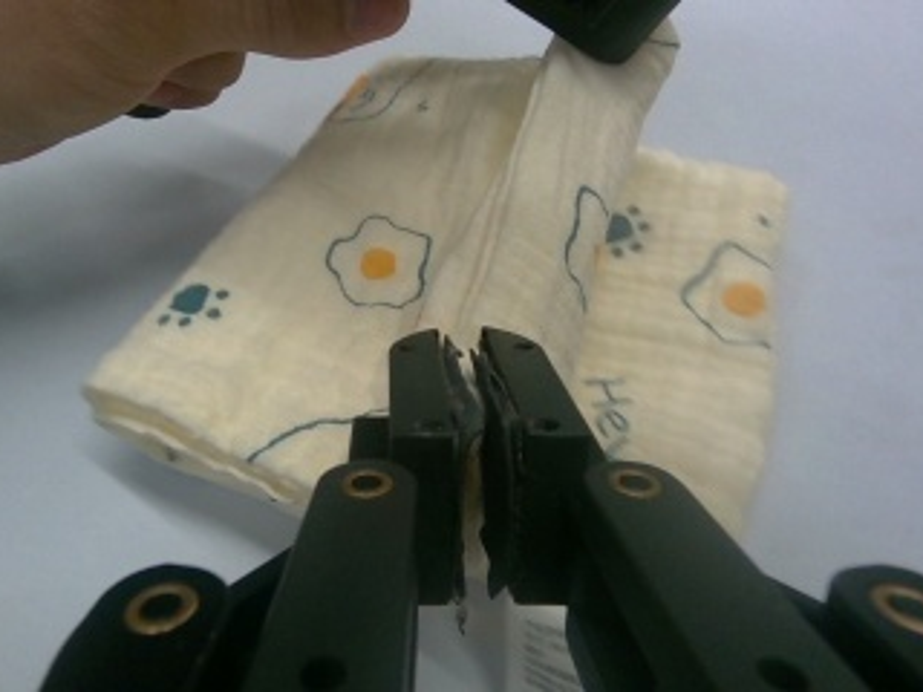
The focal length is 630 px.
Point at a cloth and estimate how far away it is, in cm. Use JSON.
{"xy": [318, 278], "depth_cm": 17.0}
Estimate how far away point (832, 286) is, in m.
0.175
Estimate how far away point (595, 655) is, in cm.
6.6
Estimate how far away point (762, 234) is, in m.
0.173
